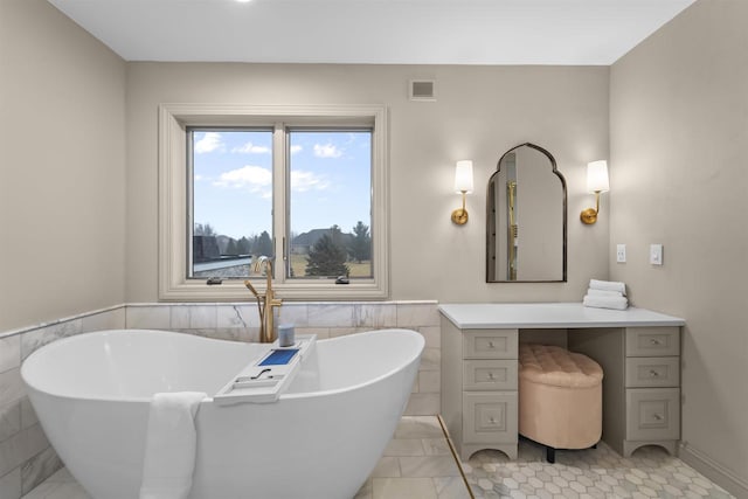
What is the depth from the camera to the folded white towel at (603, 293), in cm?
235.3
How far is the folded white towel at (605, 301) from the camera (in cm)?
229.3
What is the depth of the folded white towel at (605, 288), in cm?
236.1
